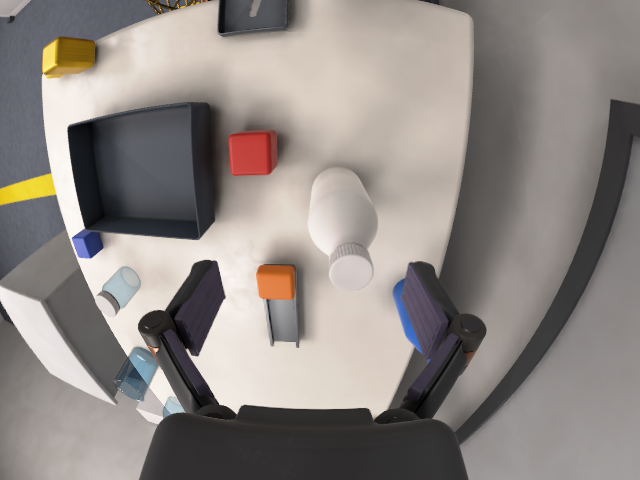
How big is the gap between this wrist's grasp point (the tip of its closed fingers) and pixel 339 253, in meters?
0.055

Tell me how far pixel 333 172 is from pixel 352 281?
0.171 meters

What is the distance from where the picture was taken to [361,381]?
575mm

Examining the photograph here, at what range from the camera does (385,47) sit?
27.0 centimetres

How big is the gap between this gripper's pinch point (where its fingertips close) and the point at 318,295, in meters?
0.322

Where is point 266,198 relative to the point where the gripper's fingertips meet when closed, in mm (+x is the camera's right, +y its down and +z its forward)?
(-72, -80, 234)

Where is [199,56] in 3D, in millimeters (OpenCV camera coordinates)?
(-162, -247, 272)

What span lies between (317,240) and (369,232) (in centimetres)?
4.8

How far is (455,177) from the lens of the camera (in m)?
0.349

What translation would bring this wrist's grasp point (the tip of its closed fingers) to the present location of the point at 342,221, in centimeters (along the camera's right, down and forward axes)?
(2.3, -3.6, 8.4)

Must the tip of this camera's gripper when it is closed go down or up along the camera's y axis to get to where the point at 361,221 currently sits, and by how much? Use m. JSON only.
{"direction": "up", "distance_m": 0.037}

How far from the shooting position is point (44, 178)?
122.3cm

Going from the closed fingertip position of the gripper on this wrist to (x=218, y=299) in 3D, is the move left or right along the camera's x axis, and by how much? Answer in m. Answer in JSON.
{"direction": "left", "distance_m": 0.049}

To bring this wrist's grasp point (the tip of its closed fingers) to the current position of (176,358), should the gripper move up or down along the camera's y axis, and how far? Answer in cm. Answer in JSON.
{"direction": "down", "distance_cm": 1.9}

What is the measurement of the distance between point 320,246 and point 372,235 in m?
0.048

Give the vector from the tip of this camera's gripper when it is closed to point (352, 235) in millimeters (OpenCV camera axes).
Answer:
(30, -24, 75)

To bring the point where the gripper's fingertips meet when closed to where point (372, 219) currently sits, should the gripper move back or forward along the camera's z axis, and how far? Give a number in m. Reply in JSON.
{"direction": "forward", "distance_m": 0.104}

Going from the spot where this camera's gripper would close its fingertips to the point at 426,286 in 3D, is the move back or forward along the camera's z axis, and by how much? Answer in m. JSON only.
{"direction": "back", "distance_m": 0.025}

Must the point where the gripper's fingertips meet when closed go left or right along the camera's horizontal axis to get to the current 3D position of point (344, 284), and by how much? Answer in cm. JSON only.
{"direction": "right", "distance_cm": 2.2}

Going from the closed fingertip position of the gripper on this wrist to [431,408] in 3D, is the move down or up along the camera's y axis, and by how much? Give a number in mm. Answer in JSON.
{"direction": "down", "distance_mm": 31}
